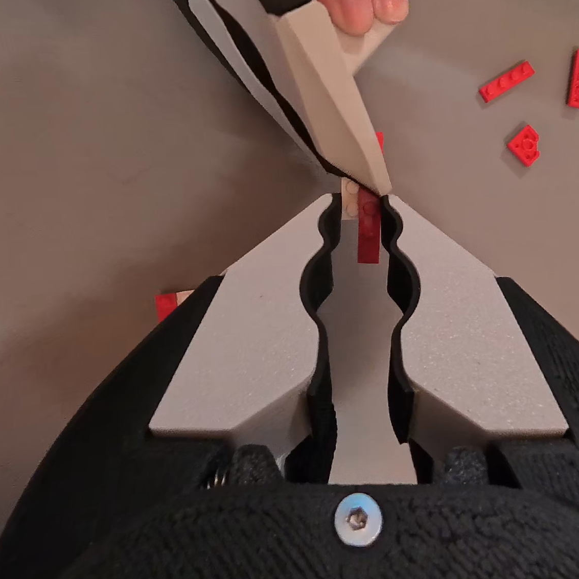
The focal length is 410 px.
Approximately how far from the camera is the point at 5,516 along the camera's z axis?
0.211 m

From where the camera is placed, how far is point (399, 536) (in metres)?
0.052

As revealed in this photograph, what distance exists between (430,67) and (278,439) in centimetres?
20.0

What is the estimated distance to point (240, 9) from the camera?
0.116m

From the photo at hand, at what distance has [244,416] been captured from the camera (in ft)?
0.236

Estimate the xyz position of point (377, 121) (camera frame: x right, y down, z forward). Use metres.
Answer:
(0.047, -0.087, 0.196)

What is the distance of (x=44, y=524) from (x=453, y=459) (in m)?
0.055

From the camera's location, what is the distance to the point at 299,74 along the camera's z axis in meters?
0.114

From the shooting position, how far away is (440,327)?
0.261ft

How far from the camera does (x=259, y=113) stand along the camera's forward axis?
20.0 cm

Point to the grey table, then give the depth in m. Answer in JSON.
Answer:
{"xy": [84, 116], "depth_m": 0.205}

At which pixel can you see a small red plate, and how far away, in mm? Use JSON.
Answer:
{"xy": [368, 234], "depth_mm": 146}

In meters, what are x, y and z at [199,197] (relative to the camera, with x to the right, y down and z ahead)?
(-0.039, -0.046, 0.203)

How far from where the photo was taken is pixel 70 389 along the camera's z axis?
208 millimetres
